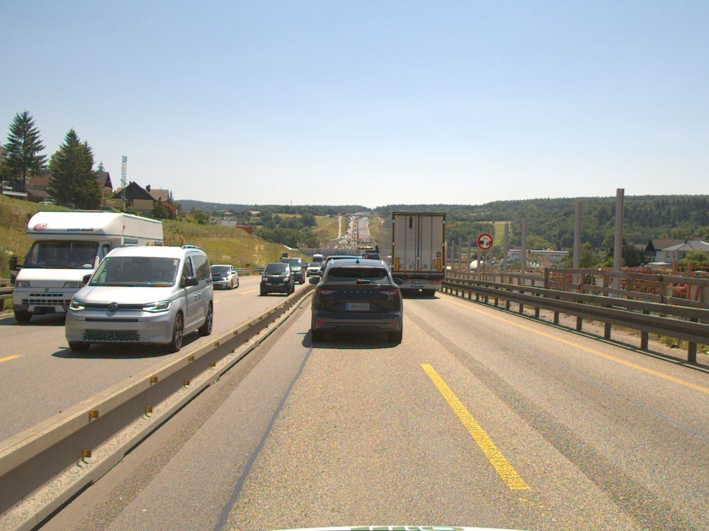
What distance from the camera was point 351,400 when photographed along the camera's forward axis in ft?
26.3

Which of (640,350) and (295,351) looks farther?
(640,350)

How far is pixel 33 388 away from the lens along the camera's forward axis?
8551mm

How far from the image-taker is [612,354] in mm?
12662

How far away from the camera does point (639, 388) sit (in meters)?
9.07

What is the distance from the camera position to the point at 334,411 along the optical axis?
24.3ft

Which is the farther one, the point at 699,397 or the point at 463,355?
the point at 463,355

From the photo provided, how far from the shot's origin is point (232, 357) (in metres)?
10.6

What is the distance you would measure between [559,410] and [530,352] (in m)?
5.30

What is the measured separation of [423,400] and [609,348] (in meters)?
6.83

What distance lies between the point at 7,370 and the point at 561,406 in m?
7.38

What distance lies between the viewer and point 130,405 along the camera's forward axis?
594cm

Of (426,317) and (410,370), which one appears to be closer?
(410,370)

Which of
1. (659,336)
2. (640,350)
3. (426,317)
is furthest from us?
(426,317)

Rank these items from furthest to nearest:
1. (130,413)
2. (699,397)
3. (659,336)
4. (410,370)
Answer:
(659,336) > (410,370) > (699,397) > (130,413)

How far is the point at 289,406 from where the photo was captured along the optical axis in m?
7.54

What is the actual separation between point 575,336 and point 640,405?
8.20 m

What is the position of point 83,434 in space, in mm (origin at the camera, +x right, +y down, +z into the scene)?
(-1829, 1089, 4875)

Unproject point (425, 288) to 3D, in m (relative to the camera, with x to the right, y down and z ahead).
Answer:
(3.73, 1.17, 37.72)

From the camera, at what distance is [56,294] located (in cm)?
1794

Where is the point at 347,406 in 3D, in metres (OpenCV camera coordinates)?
(-0.08, 1.45, 7.71)

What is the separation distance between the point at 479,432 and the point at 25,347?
923 centimetres

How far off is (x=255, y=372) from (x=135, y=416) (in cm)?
391
